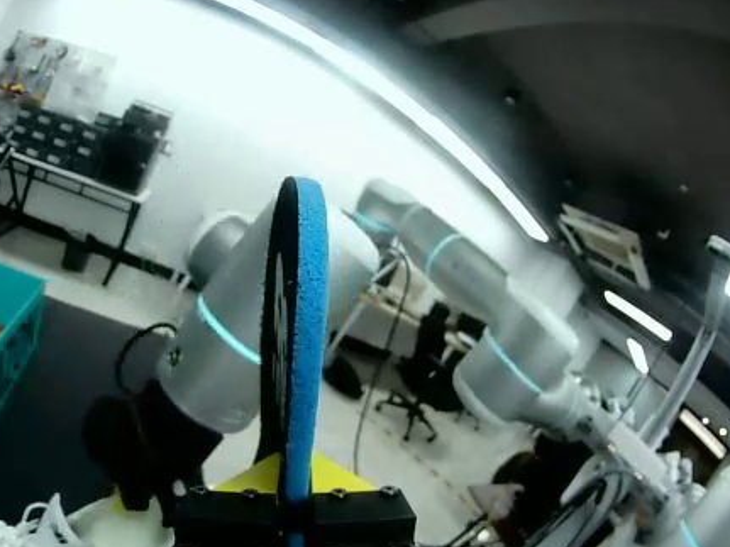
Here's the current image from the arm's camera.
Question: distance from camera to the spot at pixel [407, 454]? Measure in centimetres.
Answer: It's 260.3 cm away.

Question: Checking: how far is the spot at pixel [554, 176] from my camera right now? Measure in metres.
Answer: About 3.939 m.

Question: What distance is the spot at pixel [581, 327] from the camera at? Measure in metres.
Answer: It's about 5.901 m away.

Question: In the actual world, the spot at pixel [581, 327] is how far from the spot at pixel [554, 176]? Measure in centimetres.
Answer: That's roughly 339.5 cm.

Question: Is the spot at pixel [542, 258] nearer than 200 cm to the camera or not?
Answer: No.

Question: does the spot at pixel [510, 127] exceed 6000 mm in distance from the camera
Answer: No.

